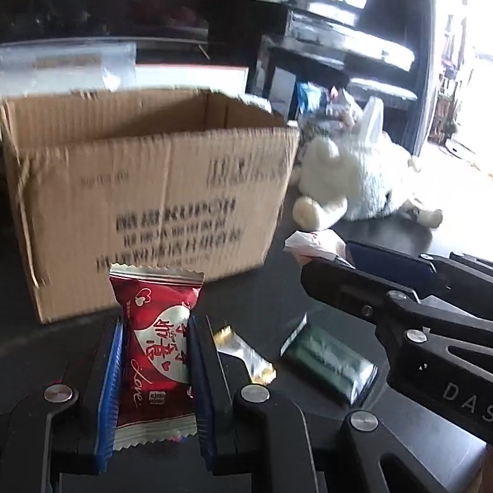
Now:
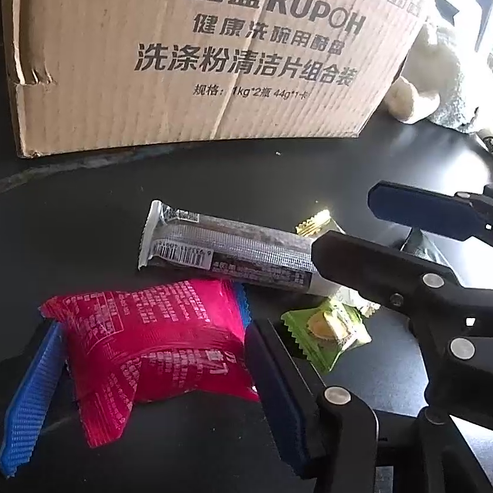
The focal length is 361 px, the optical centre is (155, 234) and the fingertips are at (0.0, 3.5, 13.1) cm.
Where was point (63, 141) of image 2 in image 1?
[63, 312]
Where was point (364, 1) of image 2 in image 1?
[231, 190]
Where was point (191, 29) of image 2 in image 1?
[122, 245]
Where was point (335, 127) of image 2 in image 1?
[240, 265]
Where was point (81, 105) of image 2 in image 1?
[70, 293]
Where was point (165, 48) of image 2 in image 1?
[111, 257]
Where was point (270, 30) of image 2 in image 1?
[170, 231]
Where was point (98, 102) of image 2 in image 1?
[79, 291]
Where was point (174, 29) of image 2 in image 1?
[113, 247]
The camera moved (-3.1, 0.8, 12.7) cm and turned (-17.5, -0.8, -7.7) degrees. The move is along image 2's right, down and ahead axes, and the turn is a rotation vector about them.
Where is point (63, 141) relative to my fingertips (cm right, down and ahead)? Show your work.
In image 1: (63, 312)
Lens distortion: too large to triangulate
Depth by eye ≈ 16.1 cm
Right of the camera ≈ -4.3 cm
Down from the camera ≈ -4.3 cm
From the fingertips = (right, down, depth) - fingertips = (-4.3, -4.3, 16.1) - (0.0, 3.5, 13.1) = (-4.3, -7.8, 3.0) cm
Would the fingertips close on that exact spot? no
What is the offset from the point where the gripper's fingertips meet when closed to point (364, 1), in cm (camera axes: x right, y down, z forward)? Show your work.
In image 1: (231, 190)
Lens distortion: too large to triangulate
Depth by eye ≈ 13.0 cm
Right of the camera ≈ 10.5 cm
Down from the camera ≈ -11.7 cm
From the fingertips = (right, down, depth) - fingertips = (10.5, -11.7, 13.0) - (0.0, 3.5, 13.1) = (10.5, -15.2, -0.1) cm
Would the fingertips close on that exact spot? no
